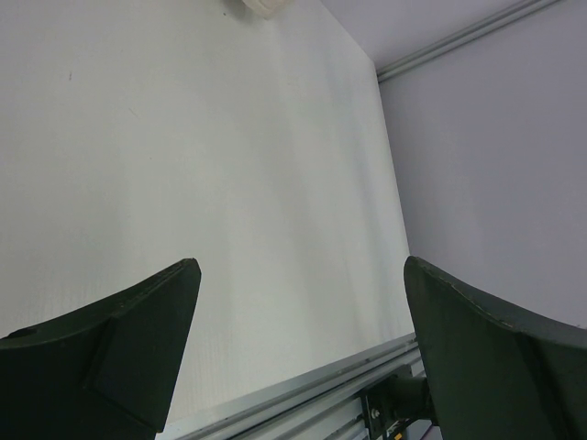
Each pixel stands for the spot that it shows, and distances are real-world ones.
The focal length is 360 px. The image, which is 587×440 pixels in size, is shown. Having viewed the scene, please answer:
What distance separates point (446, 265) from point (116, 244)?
769mm

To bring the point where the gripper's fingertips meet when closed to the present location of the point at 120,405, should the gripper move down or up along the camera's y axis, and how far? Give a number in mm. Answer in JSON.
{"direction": "down", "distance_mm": 26}

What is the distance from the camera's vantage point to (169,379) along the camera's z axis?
11.7cm

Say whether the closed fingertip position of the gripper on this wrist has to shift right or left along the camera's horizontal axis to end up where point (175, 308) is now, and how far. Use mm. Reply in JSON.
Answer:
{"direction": "left", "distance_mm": 43}

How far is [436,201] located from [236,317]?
68.1 cm

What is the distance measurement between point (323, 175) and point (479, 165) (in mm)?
470

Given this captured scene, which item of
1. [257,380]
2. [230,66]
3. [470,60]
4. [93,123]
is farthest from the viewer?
[470,60]

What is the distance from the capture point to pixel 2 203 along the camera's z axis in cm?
22.4

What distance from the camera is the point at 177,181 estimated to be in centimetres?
34.0

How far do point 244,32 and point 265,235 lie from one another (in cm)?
28.3

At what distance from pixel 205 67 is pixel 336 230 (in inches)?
12.04

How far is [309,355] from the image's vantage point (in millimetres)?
449

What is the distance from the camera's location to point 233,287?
369mm

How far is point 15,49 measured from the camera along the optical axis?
0.818 feet

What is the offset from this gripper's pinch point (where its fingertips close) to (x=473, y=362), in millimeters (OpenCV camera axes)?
(43, 16, -60)

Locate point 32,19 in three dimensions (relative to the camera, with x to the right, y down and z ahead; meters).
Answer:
(-0.197, -0.149, 0.263)

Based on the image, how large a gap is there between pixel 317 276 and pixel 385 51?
712 millimetres

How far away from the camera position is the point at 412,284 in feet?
0.452

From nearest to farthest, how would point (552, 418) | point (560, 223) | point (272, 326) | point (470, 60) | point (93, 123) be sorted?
point (552, 418) → point (93, 123) → point (272, 326) → point (560, 223) → point (470, 60)

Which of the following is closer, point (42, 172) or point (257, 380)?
point (42, 172)

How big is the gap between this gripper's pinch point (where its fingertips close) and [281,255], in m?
0.300

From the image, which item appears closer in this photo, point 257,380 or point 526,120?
point 257,380

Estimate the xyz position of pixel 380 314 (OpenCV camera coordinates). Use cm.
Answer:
(14.8, 17.0, 64.4)

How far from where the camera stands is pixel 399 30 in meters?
0.866

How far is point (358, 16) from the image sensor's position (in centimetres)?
81.3

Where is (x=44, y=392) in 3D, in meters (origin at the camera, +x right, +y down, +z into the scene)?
(-0.044, 0.030, 0.062)

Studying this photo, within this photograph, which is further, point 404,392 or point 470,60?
point 470,60
